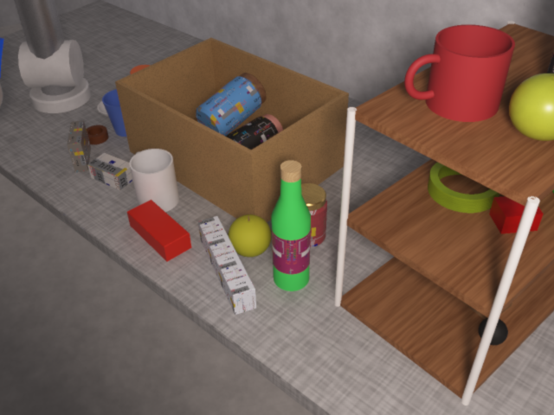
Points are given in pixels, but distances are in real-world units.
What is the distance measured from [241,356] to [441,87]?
48.8 centimetres

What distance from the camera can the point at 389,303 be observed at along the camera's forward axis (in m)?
0.941

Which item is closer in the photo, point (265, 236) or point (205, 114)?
point (265, 236)

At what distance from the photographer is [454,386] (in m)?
0.828

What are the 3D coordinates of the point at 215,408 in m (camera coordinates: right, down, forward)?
(-0.164, 0.533, 1.581)

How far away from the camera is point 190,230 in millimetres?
1095

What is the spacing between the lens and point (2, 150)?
130.3 centimetres

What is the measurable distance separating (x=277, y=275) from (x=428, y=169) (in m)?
0.288

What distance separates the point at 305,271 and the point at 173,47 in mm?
957

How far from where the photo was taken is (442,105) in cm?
70.0

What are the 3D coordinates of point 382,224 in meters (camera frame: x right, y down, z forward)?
(0.143, 0.023, 0.825)

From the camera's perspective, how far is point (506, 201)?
0.810 metres

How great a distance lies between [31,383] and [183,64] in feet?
3.282

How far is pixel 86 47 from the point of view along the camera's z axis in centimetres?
168.5

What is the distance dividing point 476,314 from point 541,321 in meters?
0.094

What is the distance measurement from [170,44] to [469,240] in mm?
1165

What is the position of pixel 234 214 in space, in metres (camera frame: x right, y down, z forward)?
(-0.080, 0.014, 1.117)

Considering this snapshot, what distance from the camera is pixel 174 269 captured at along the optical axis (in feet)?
3.349

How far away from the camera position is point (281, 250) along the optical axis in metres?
0.924
